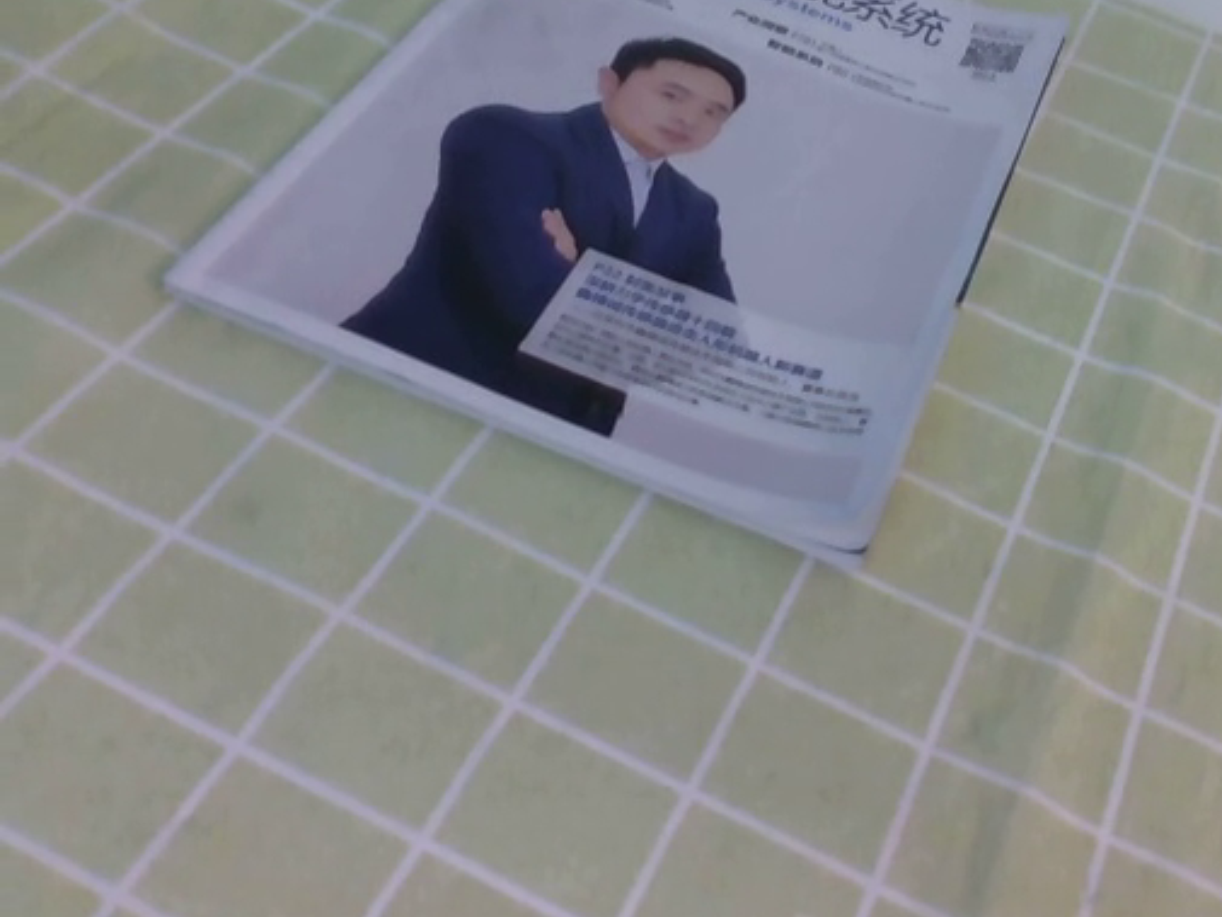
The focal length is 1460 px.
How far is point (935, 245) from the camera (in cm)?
50.0
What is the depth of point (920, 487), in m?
0.432
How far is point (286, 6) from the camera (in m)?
0.509
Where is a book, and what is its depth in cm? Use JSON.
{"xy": [654, 206], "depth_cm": 48.3}
